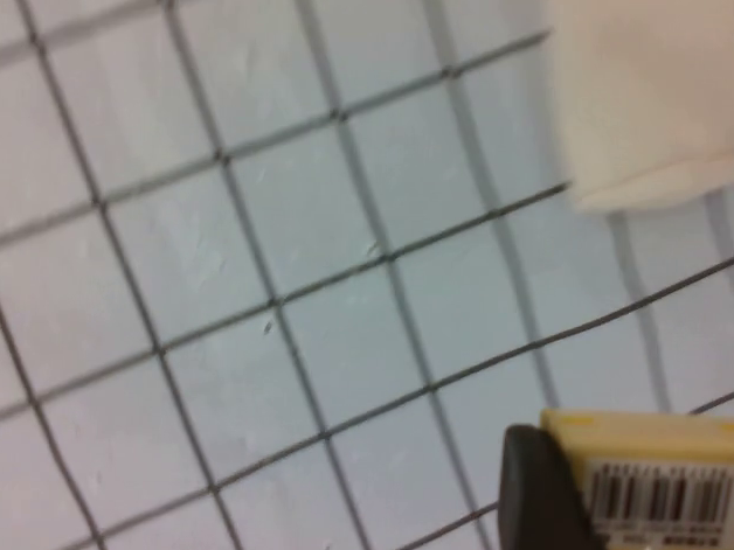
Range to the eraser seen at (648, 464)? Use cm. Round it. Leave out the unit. 11
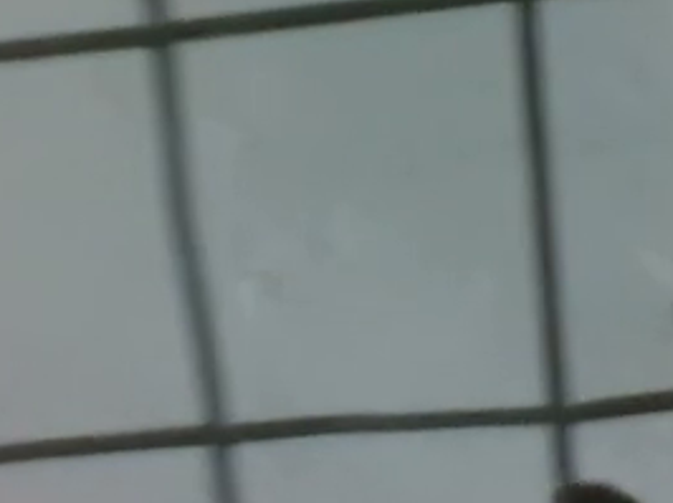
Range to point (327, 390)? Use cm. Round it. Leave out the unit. 43
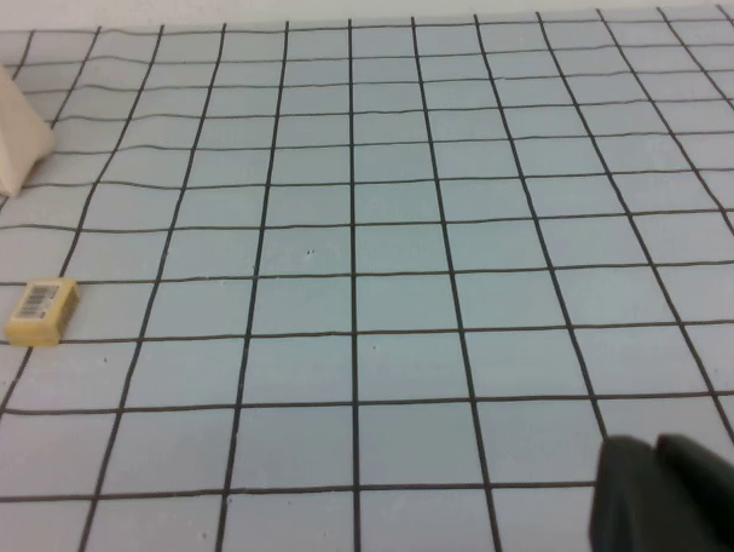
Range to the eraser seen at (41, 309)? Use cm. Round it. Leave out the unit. 34
